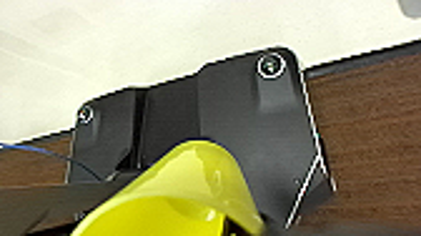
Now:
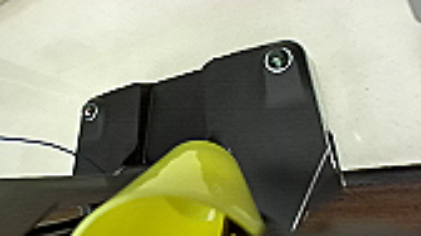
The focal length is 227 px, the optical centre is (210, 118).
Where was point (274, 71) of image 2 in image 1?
[266, 76]
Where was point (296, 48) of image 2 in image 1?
[289, 55]
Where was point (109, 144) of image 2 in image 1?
[103, 148]
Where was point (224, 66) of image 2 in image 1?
[218, 71]
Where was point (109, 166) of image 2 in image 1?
[102, 171]
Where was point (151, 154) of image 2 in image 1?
[146, 158]
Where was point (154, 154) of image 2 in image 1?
[148, 158]
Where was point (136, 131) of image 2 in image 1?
[131, 135]
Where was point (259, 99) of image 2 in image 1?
[252, 104]
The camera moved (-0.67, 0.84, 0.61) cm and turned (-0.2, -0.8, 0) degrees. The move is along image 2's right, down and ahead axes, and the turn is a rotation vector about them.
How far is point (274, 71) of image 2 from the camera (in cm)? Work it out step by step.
Match in image 1: (266, 76)
Lens distortion: small
Corrected for the turn = (266, 76) rotated by (0.2, 0.8, 0) degrees = (269, 75)
Parallax in x = 269 - 274 = -5 px, too small to triangulate
Depth by eye ≈ 46.5 cm
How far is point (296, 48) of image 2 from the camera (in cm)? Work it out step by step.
Match in image 1: (289, 55)
Lens distortion: small
Corrected for the turn = (289, 55) rotated by (0.2, 0.8, 0) degrees = (293, 54)
Parallax in y = 54 - 48 = 6 px, too small to triangulate
Depth by eye ≈ 46.3 cm
